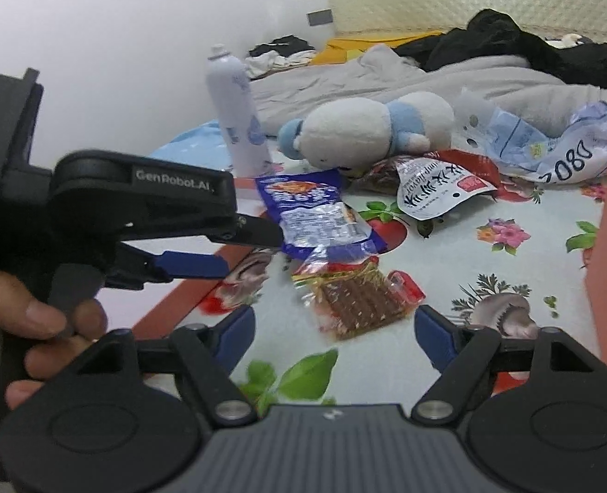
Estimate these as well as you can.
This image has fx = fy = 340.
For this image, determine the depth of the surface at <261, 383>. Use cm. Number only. 24.3
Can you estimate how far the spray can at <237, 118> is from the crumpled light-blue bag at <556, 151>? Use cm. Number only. 42.7
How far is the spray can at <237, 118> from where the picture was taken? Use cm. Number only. 44.0
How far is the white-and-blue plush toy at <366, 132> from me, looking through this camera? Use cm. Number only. 41.8
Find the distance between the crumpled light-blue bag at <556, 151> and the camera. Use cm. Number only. 33.5
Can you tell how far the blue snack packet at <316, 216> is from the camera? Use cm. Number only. 36.7
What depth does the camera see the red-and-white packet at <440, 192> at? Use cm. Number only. 36.2
